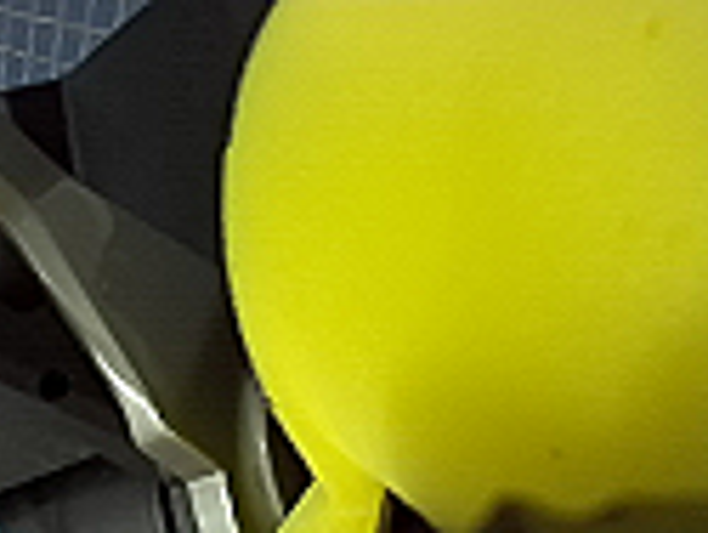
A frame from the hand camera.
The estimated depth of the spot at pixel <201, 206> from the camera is 300 mm.
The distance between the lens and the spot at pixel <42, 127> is 366 mm.
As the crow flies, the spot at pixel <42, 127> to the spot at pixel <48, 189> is 241 mm.
